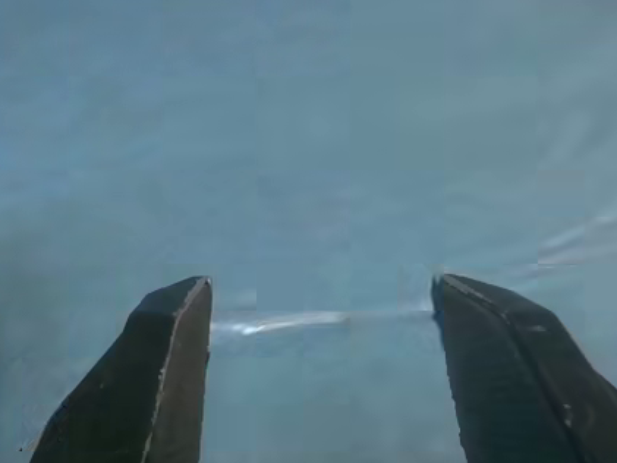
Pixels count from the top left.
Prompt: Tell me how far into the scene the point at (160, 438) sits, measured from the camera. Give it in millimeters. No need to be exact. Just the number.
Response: 65

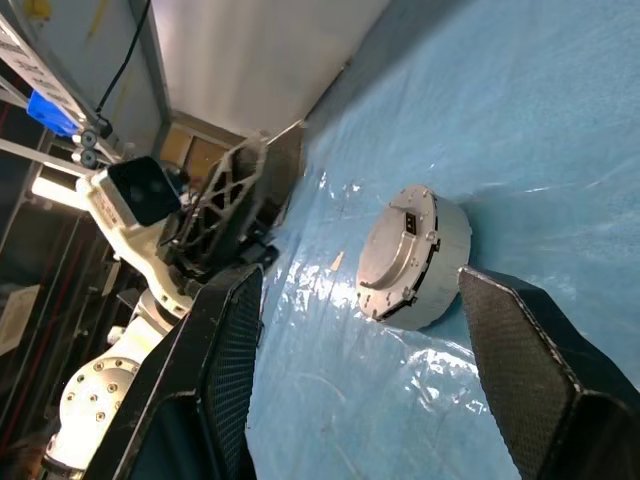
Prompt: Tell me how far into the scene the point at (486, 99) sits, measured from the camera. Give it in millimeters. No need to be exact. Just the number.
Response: 287

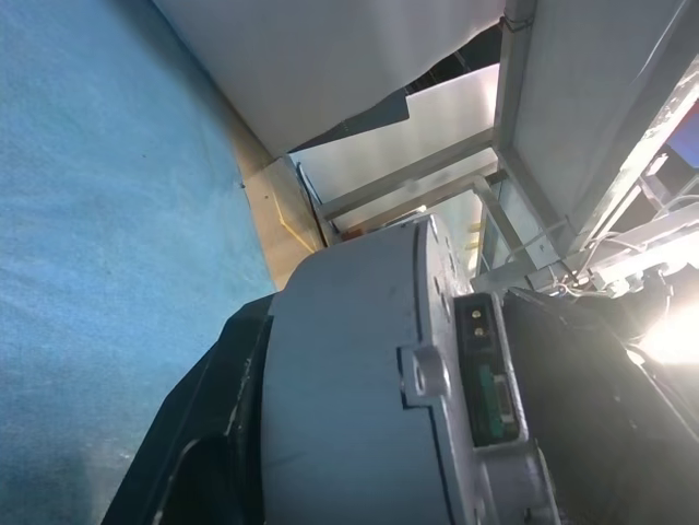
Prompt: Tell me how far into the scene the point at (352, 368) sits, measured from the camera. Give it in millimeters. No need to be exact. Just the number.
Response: 65

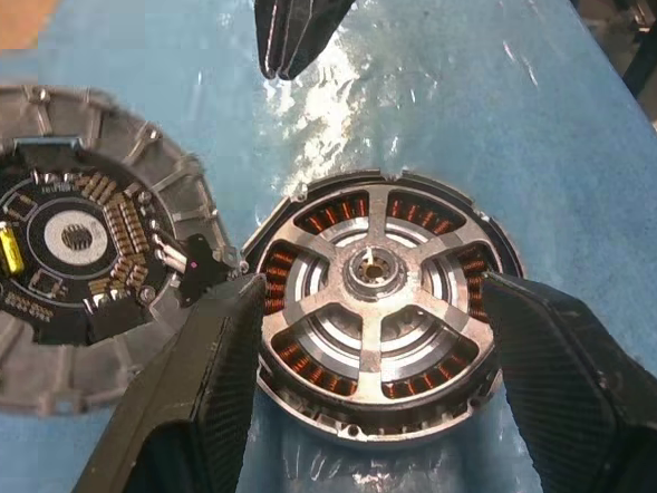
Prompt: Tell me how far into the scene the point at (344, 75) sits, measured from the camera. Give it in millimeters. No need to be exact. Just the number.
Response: 247

